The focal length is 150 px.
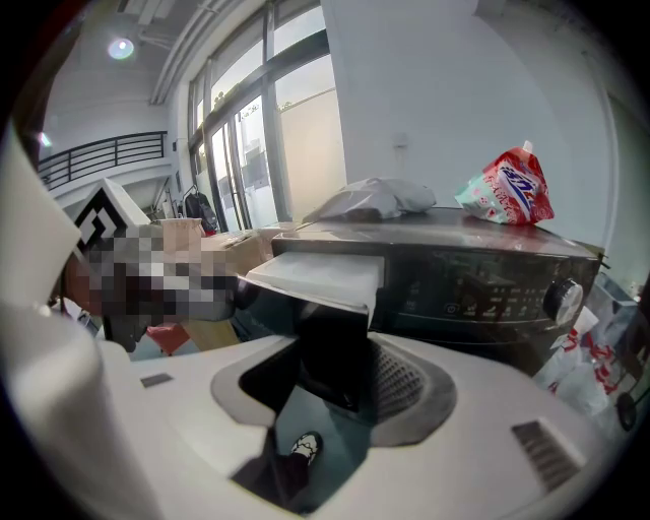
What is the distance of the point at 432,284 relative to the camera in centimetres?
15.9

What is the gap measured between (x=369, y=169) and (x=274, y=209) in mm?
1314

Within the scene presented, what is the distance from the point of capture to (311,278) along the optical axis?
0.487 feet

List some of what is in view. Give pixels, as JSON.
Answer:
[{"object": "white tray", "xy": [325, 268]}]

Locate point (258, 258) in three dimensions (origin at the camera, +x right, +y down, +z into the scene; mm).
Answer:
(-349, 1, 684)

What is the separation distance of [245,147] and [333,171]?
138.5cm

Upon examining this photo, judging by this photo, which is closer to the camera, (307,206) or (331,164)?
(331,164)

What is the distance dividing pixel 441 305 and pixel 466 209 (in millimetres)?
289

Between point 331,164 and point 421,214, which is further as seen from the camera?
point 331,164

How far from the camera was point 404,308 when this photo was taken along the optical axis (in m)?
0.184

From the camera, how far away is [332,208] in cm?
38.3

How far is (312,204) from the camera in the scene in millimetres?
1564

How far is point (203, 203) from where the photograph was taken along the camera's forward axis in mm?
2047

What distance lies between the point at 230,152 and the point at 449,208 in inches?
105.18

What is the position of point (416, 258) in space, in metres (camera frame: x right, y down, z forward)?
(0.096, 0.000, 0.161)

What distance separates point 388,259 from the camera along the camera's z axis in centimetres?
17.7

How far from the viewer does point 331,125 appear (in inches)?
44.82
